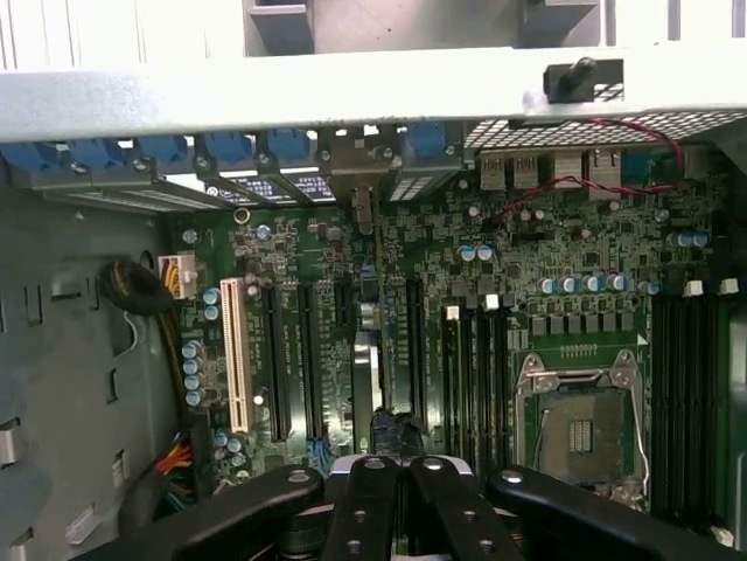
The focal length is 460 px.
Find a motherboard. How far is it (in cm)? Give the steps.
Pixel: (502, 333)
Edges: (179, 310), (655, 339)
Apparent span = √((655 - 179)² + (339 - 310)²) = 477 px
Physical span ≈ 27.8 cm
Distance from the camera = focal length × physical span / apparent span = 460 × 27.8 / 477 = 26.8 cm
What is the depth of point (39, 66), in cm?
27.5
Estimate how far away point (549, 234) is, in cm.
26.2
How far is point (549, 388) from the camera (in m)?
0.265
